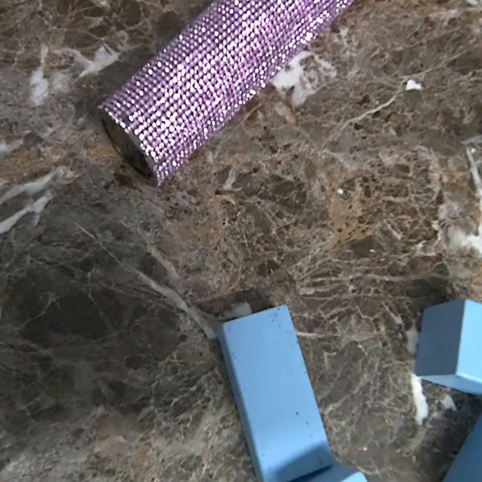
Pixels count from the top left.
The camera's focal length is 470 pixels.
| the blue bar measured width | 3 cm |
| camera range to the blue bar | 18 cm |
